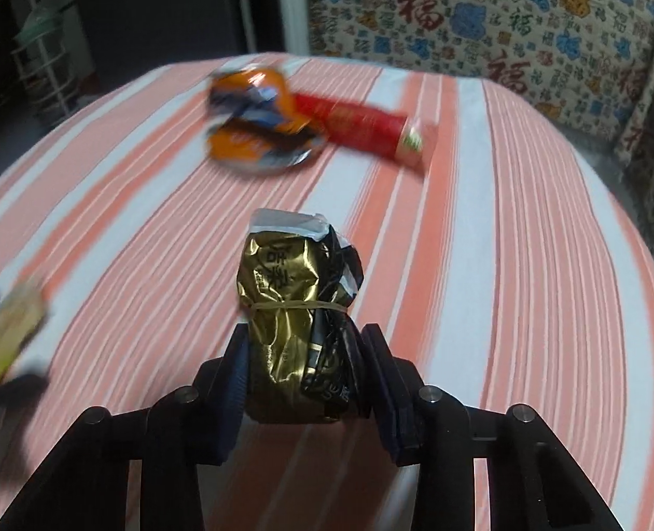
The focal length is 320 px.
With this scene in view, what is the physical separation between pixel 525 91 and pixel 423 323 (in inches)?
32.56

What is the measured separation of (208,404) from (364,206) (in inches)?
5.03

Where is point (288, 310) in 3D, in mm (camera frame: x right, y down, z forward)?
(-12, 15, 101)

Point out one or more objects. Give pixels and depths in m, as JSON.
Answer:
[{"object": "gold wrapper", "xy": [295, 319], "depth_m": 0.100}]

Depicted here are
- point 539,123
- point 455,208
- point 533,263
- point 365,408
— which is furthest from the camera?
point 539,123

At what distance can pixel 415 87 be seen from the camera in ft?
0.83

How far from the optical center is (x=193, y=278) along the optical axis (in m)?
0.14

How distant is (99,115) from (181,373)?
324 millimetres

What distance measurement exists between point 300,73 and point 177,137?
0.14 meters

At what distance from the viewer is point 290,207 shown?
6.55 inches

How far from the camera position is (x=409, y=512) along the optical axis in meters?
0.08

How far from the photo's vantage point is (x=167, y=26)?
72.0 centimetres

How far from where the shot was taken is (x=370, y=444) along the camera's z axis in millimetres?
99

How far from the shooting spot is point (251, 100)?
6.47 inches

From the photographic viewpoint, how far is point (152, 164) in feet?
0.65

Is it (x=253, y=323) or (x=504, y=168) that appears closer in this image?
(x=253, y=323)

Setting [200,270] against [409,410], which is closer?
[409,410]

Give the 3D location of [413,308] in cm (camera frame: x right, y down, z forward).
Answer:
(3.7, 1.9, 13.1)
